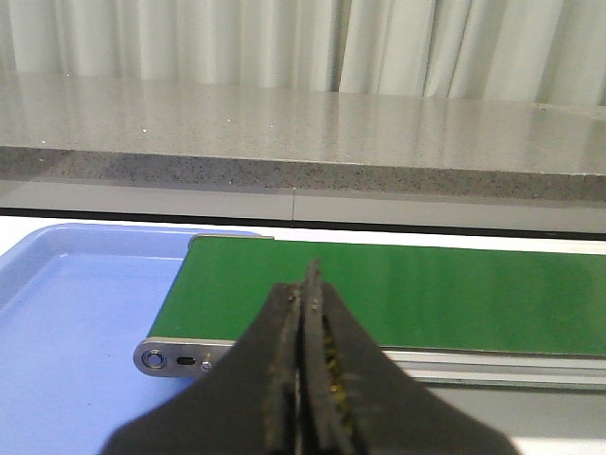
Q1. Based on this photo, what's the distance between the point at (116,243) and the blue tray @ (66,314)?
A1. 11.6 centimetres

Q2. Based on this photo, what's the distance between the point at (93,309) and the belt @ (398,295)?
A2. 27.8 centimetres

Q3. Based on this photo, what's the distance between the point at (531,184) and the point at (47,66)?
A3. 98.3 centimetres

